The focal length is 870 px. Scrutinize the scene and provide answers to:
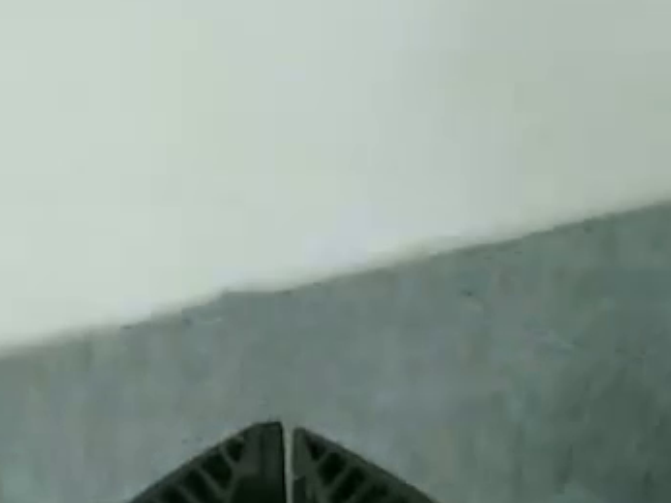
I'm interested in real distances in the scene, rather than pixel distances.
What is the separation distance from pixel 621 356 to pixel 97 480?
0.865 ft

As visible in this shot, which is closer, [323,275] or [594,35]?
[594,35]

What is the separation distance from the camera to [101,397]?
0.47m

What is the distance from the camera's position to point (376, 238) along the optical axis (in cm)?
48.8

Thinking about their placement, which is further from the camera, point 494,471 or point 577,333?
point 577,333

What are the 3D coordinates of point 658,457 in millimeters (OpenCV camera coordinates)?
(141, 90, 377)

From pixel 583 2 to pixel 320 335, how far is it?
0.674 feet

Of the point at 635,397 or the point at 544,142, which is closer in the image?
the point at 635,397

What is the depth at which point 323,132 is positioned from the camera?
43.5 cm

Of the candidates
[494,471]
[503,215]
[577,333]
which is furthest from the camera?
[503,215]

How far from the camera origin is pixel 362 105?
1.398 ft

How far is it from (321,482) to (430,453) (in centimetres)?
29.3

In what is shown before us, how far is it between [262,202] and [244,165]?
26 millimetres

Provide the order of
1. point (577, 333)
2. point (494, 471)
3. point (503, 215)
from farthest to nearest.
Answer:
point (503, 215) > point (577, 333) > point (494, 471)

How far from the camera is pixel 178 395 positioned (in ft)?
1.49

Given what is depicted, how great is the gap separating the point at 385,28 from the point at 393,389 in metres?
0.17

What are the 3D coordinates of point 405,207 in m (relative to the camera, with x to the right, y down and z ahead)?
(0.038, -0.024, 0.476)

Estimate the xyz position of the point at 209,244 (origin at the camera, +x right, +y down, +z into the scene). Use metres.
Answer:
(-0.070, -0.004, 0.483)

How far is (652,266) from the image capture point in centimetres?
44.4

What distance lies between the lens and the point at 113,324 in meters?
0.50

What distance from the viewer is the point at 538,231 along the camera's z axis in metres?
0.47

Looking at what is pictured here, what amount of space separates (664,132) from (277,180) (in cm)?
20.1

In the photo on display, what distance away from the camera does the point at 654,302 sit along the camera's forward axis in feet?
1.41
